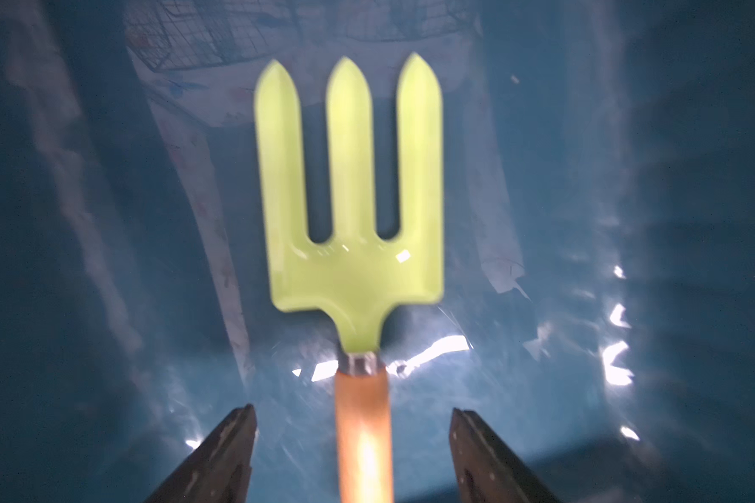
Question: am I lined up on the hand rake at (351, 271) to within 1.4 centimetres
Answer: No

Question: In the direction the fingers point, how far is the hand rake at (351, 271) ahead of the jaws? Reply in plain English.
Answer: Projected onto the approach axis, the distance from the fingertips to the hand rake at (351, 271) comes to 4.0 centimetres.

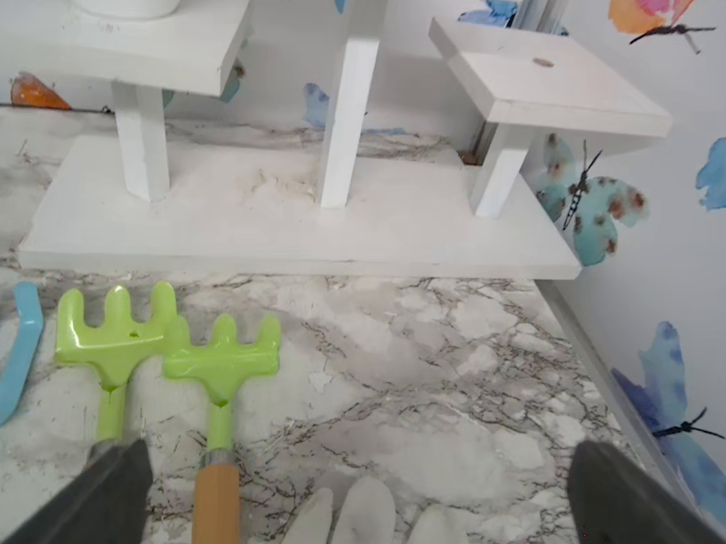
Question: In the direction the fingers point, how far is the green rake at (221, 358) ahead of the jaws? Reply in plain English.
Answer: Projected onto the approach axis, the distance from the fingertips to the green rake at (221, 358) comes to 16.2 centimetres.

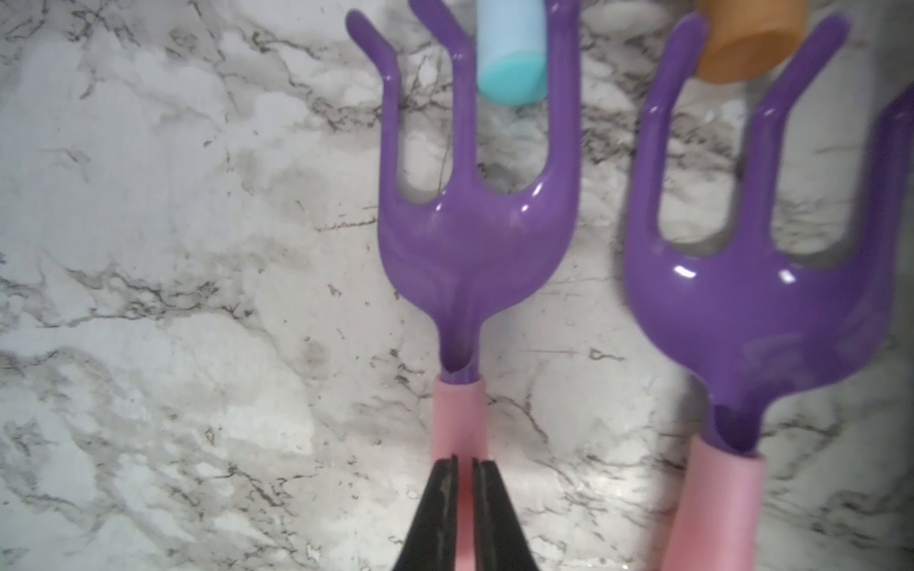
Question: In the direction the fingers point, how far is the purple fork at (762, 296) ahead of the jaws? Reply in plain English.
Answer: Projected onto the approach axis, the distance from the fingertips to the purple fork at (762, 296) comes to 2.1 centimetres.

